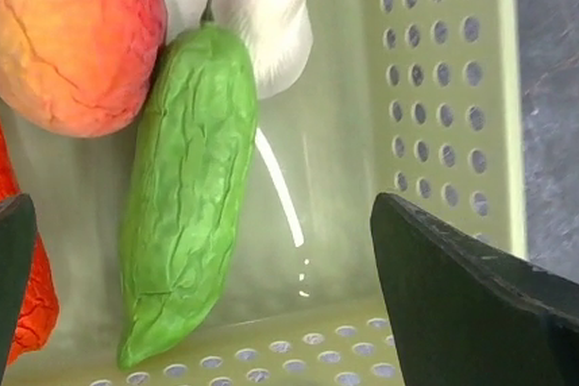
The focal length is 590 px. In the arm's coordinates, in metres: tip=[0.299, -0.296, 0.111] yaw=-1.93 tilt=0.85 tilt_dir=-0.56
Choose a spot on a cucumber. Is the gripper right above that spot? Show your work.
Cucumber: pixel (199, 114)
Where the gripper would land: (171, 183)
Offset right in the picture: about 0.009 m
Offset up in the picture: about 0.024 m
Picture right, in the arm's axes = (cos(yaw), sin(yaw)) = (cos(-1.93), sin(-1.93)) = (-0.352, -0.936)
Picture up, in the arm's axes = (-sin(yaw), cos(yaw)) = (0.936, -0.352)
Move = offset right * picture right + offset up * picture up = 0.009 * (-0.352, -0.936) + 0.024 * (0.936, -0.352) = (0.019, -0.017) m
Target = tip + move = (0.299, -0.296) + (0.019, -0.017) = (0.318, -0.313) m
Distance to move = sqrt(0.019^2 + (-0.017)^2) = 0.025 m
Lined up (within 0.02 m)? 0.025 >= 0.02, so no
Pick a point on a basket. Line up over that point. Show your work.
Basket: pixel (393, 120)
Where the gripper would land: (171, 183)
Offset right in the picture: about 0.097 m
Offset up in the picture: about 0.019 m
Picture right, in the arm's axes = (cos(yaw), sin(yaw)) = (cos(-1.93), sin(-1.93)) = (-0.352, -0.936)
Picture up, in the arm's axes = (-sin(yaw), cos(yaw)) = (0.936, -0.352)
Move = offset right * picture right + offset up * picture up = 0.097 * (-0.352, -0.936) + 0.019 * (0.936, -0.352) = (-0.016, -0.097) m
Target = tip + move = (0.299, -0.296) + (-0.016, -0.097) = (0.283, -0.393) m
Distance to move = sqrt((-0.016)^2 + (-0.097)^2) = 0.098 m
Lined up already (within 0.02 m)? 0.098 >= 0.02, so no
